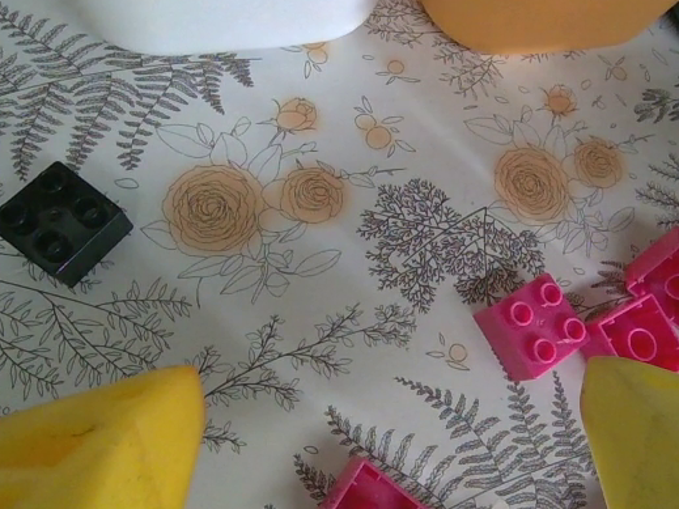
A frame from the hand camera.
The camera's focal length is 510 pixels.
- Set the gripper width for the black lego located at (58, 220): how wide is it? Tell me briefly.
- The black lego located at (58, 220): about 36 mm.
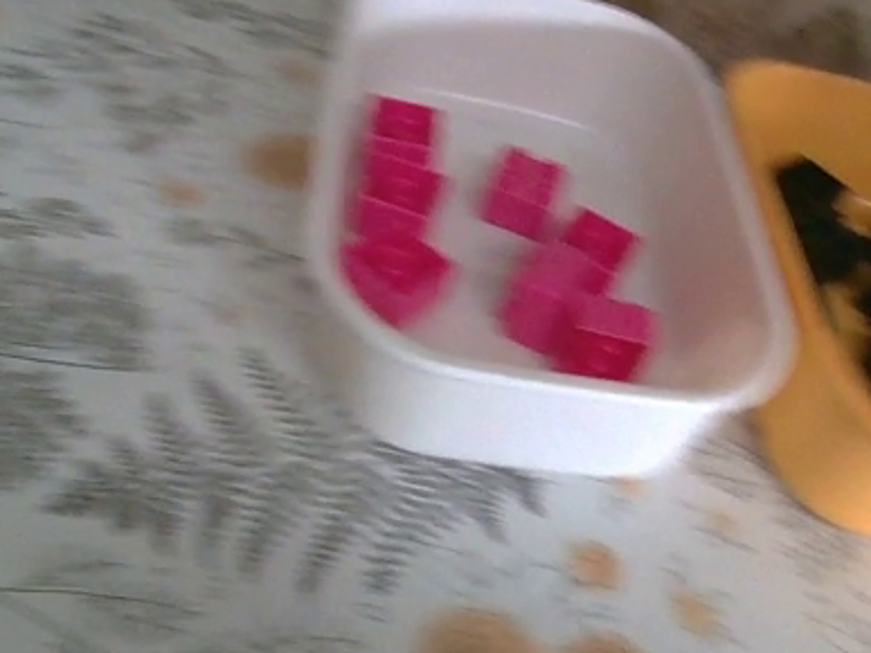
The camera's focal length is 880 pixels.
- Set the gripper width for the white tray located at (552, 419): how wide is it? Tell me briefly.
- The white tray located at (552, 419): about 165 mm.
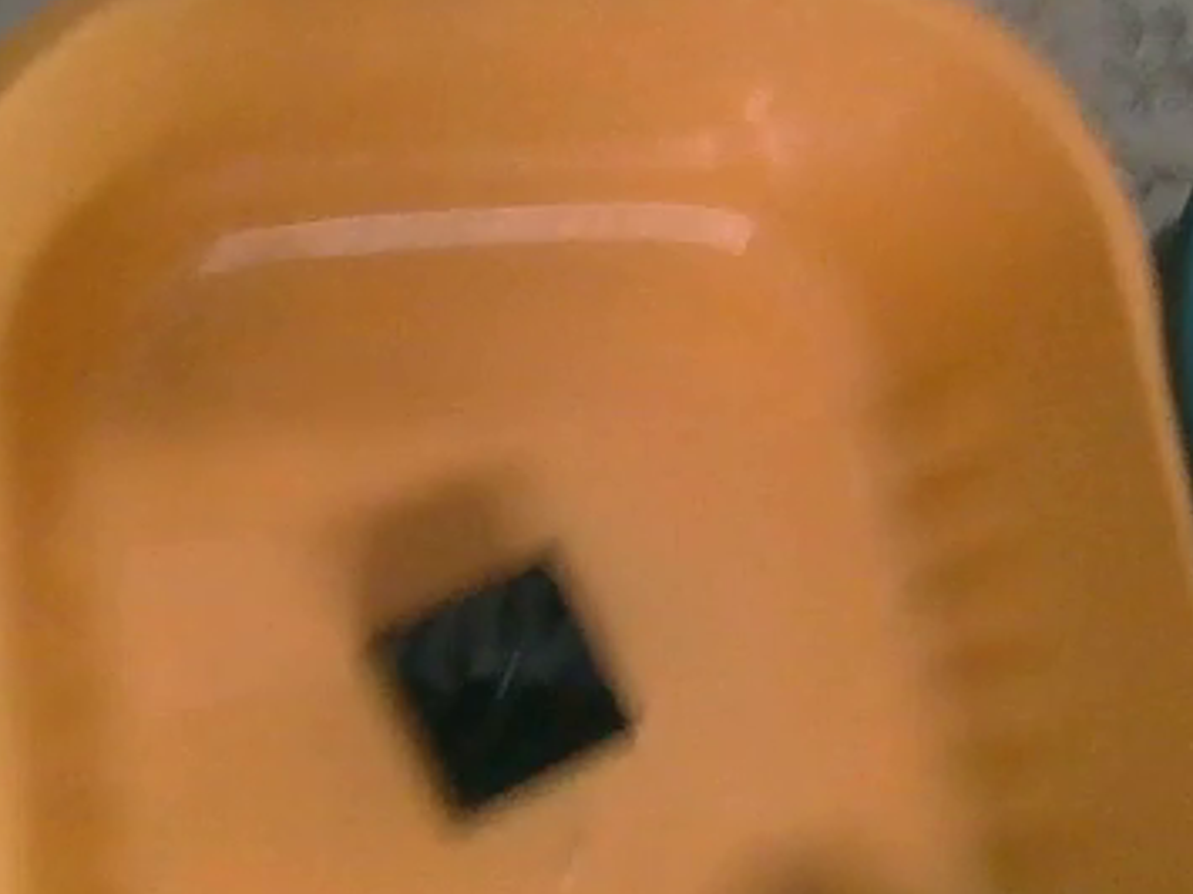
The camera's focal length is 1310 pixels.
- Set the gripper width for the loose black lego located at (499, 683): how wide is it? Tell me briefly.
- The loose black lego located at (499, 683): about 30 mm.
